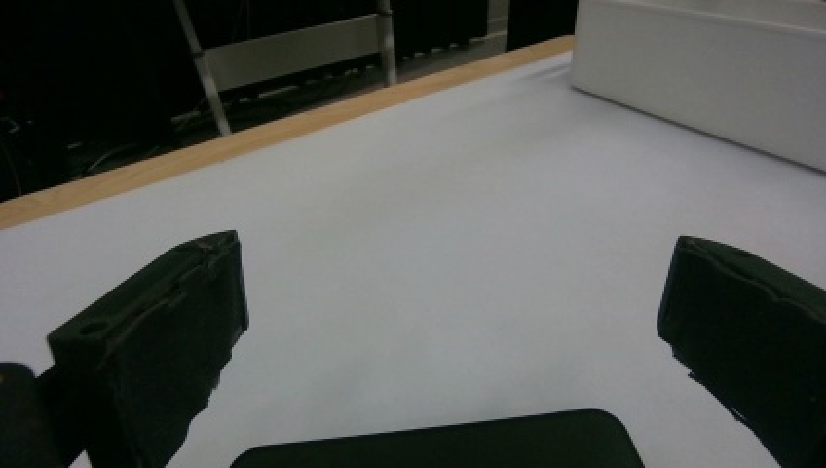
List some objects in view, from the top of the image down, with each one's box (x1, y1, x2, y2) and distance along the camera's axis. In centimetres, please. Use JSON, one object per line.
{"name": "white box", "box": [573, 0, 826, 170], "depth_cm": 32.5}
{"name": "metal folding chair", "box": [173, 0, 397, 135], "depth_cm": 157.0}

